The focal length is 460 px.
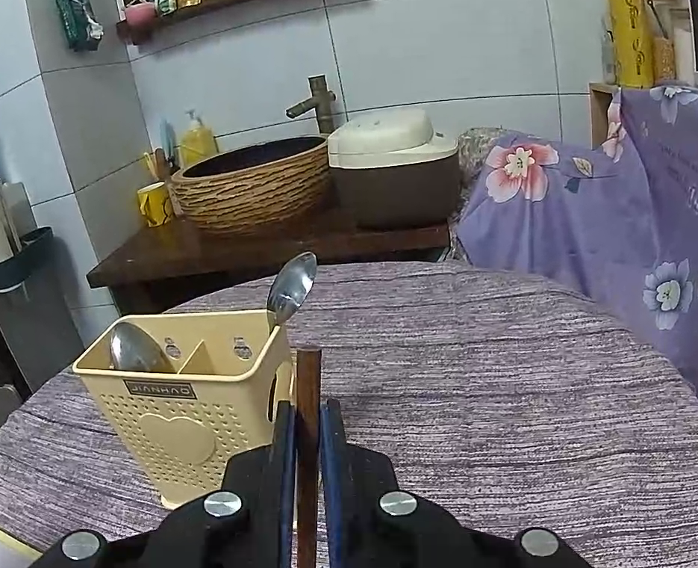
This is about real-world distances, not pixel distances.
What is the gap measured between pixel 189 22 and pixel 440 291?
1.032m

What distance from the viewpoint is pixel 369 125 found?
779 millimetres

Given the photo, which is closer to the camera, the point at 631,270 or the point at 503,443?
the point at 503,443

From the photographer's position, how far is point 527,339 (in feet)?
1.500

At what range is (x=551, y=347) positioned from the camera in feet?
1.438

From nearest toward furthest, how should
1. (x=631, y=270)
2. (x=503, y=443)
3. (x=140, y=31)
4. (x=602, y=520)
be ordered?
(x=602, y=520), (x=503, y=443), (x=631, y=270), (x=140, y=31)

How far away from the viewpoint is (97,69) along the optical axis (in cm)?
97.2

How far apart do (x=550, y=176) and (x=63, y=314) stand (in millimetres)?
1156

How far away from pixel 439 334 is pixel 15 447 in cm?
51.4

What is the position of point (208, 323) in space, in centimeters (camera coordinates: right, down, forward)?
(-9.7, 2.7, 30.8)

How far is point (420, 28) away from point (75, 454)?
1.160m

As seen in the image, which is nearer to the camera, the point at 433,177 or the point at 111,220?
the point at 433,177

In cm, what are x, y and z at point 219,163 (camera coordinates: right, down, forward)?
(-32.1, -30.4, 109.2)

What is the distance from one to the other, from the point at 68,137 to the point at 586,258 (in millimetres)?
1097

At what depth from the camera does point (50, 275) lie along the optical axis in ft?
3.208

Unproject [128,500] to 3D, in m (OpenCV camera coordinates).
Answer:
(-0.193, 0.192, 0.340)

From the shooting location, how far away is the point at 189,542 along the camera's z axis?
6.0cm

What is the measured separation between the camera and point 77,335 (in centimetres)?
107.5

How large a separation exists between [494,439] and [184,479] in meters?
0.249

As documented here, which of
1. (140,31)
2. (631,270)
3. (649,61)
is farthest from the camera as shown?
(140,31)

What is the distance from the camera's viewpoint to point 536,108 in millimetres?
1107

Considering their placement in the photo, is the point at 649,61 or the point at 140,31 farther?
the point at 140,31

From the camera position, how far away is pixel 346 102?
1.152 meters
